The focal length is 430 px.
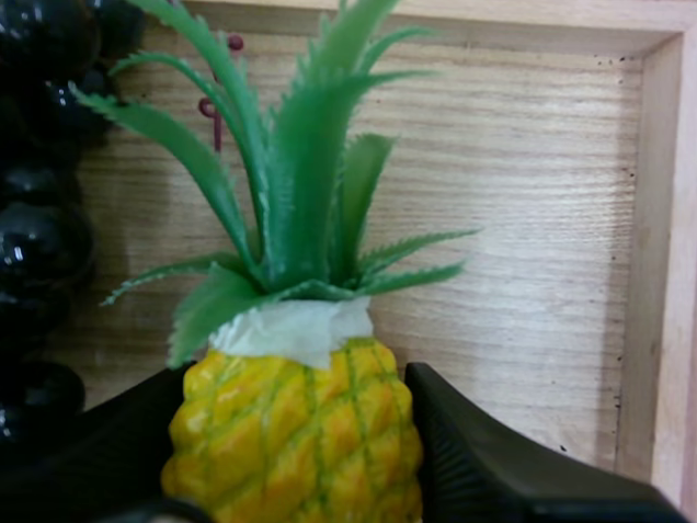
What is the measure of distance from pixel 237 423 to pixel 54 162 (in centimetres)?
7.4

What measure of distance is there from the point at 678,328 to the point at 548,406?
0.137ft

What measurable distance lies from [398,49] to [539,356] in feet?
0.34

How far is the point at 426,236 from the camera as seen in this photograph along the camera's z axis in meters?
0.12

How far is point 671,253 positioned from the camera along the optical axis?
0.11 meters

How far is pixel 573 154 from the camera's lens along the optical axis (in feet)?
0.42

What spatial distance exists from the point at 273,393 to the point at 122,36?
94mm

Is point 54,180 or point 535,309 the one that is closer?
point 54,180

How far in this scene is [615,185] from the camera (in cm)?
12.7

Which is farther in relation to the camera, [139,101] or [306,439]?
[139,101]

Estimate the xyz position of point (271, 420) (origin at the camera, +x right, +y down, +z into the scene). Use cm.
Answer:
(-1.4, 2.9, 7.6)

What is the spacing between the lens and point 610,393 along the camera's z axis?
0.13 meters

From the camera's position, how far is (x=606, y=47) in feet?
0.40

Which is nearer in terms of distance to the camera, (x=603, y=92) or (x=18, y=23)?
(x=18, y=23)

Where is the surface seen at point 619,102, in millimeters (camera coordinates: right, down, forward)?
(82, -48, 126)

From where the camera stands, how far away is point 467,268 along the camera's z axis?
0.13 m

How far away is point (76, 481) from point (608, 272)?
0.463ft

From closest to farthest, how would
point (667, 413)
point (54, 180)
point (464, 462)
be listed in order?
point (464, 462), point (54, 180), point (667, 413)

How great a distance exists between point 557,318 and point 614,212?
0.04 m

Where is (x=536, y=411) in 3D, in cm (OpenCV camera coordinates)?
(5.8, 4.6, 12.9)

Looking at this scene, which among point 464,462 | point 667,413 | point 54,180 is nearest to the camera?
point 464,462

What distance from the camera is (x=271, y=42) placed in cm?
12.5

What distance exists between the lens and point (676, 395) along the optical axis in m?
0.11
